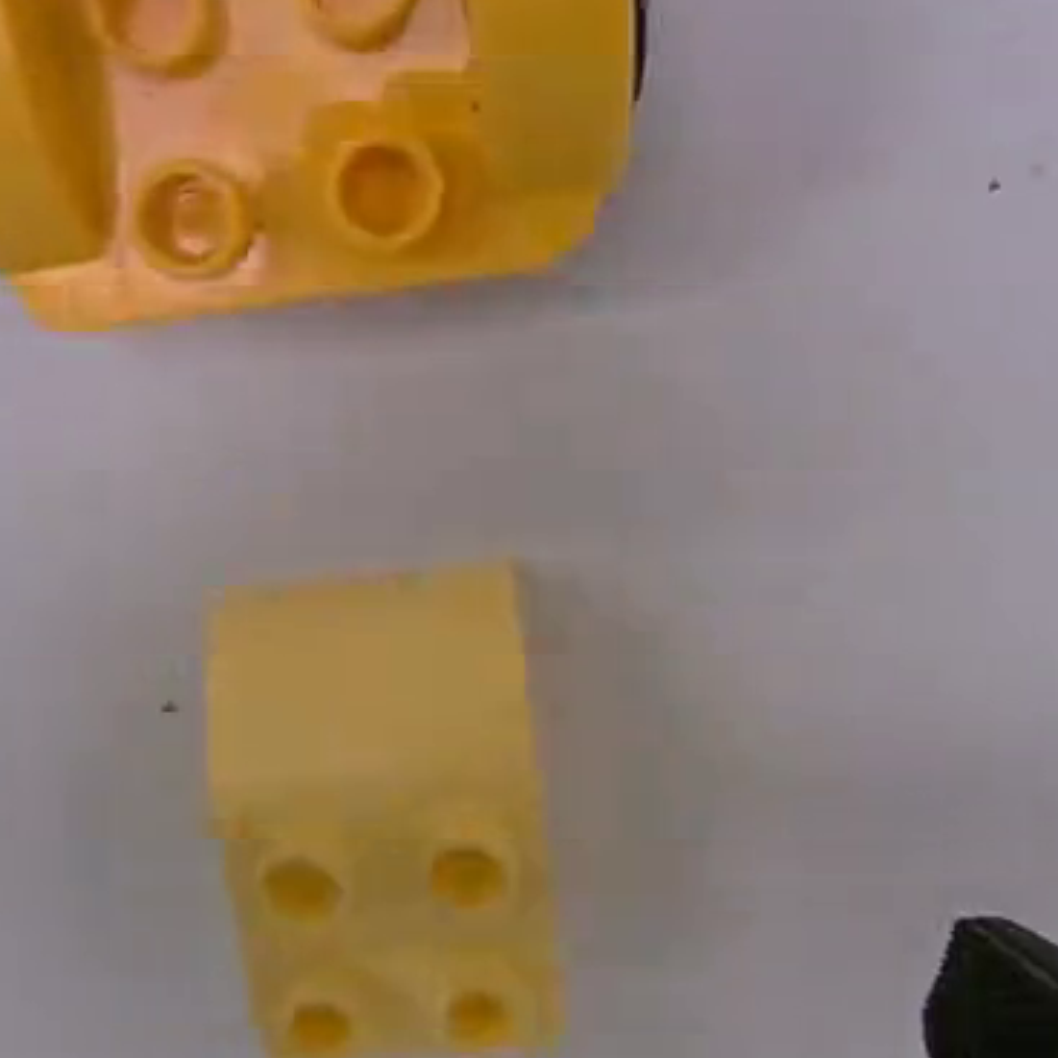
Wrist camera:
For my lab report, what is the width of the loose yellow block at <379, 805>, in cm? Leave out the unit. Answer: 3.2
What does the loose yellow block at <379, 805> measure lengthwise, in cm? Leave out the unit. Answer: 5.0
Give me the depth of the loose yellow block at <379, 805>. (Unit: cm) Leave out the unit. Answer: 10.9
